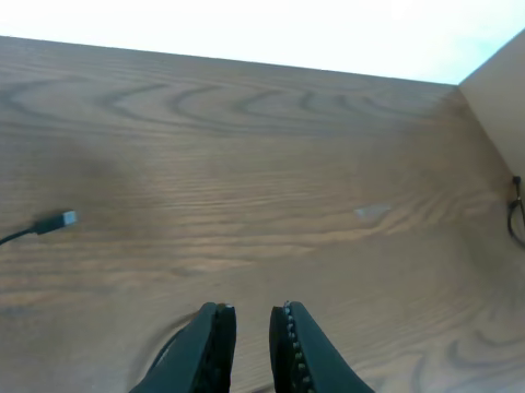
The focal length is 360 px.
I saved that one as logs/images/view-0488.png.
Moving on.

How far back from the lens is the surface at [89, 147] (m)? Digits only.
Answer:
0.421
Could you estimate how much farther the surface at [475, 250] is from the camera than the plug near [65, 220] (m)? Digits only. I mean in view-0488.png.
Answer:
0.290
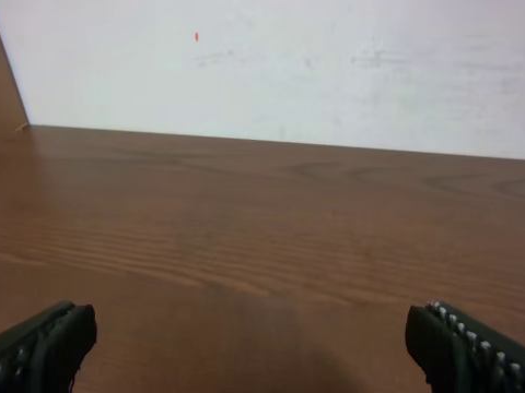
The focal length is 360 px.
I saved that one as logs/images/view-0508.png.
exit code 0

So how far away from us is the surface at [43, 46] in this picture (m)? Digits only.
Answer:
0.589
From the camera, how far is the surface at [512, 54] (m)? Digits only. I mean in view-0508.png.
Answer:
0.505
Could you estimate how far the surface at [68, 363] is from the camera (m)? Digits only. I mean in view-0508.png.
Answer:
0.080
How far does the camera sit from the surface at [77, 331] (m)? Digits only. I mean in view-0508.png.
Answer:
0.084
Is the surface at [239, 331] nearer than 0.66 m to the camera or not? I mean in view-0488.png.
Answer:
Yes.
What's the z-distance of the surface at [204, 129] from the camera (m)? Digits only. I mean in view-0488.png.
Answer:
0.510
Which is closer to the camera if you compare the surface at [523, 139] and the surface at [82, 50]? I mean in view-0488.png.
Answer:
surface at [82, 50]
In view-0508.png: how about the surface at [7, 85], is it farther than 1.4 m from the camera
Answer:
No.
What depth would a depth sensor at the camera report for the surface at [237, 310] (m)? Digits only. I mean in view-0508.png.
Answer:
0.306
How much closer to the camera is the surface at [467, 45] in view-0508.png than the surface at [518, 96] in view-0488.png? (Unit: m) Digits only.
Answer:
0.326
